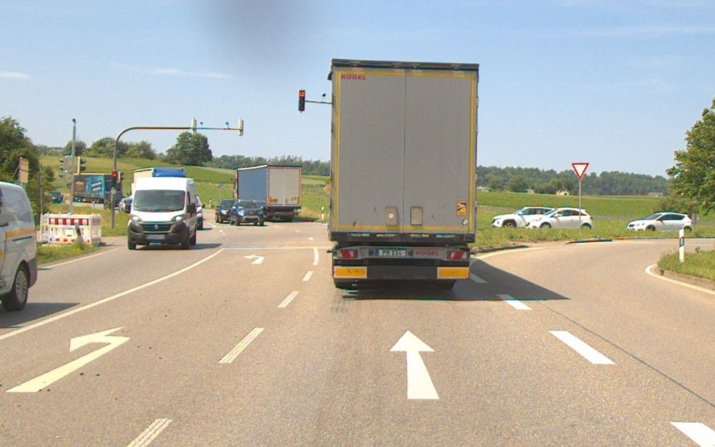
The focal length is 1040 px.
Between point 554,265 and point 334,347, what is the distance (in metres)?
19.3

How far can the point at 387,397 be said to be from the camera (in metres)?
8.68

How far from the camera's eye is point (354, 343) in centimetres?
1238

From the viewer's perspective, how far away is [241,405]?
8304mm

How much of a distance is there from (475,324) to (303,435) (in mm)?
7514

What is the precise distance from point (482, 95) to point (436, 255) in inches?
108

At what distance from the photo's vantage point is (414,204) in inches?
695

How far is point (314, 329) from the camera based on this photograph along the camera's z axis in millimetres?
13629

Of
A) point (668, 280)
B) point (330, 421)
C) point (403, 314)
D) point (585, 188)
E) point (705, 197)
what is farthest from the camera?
point (705, 197)

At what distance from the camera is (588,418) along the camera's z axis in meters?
7.86

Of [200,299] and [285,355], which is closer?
[285,355]

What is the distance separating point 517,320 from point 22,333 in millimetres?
6598

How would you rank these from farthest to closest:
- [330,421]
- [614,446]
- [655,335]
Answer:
[655,335]
[330,421]
[614,446]

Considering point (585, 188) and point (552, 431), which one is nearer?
point (552, 431)

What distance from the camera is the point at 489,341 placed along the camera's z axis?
40.9 feet

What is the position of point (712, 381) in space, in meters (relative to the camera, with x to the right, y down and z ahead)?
(3.38, 1.44, 9.70)

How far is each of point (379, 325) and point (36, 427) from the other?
23.8 ft

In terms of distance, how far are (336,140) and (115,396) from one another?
937 centimetres

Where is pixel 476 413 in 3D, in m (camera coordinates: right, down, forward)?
(0.93, 1.41, 8.08)

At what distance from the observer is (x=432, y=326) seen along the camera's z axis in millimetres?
14052

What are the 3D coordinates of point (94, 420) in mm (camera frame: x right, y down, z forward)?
(-1850, 1328, 7563)

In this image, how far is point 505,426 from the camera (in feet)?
25.1

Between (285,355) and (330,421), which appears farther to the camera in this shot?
(285,355)
